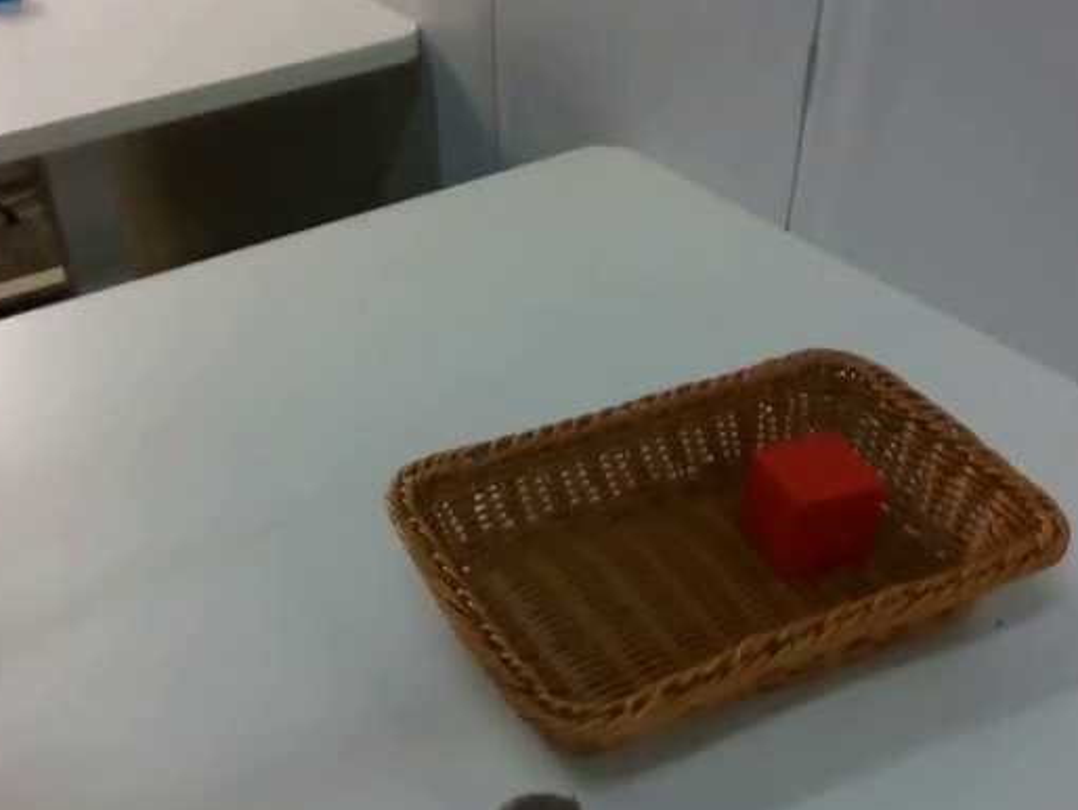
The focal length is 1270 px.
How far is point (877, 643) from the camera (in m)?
0.63
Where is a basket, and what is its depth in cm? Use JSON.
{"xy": [577, 546], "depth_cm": 67.7}
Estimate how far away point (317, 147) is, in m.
1.51
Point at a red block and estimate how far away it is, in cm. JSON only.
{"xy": [810, 498], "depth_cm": 62.0}
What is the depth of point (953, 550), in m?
0.67
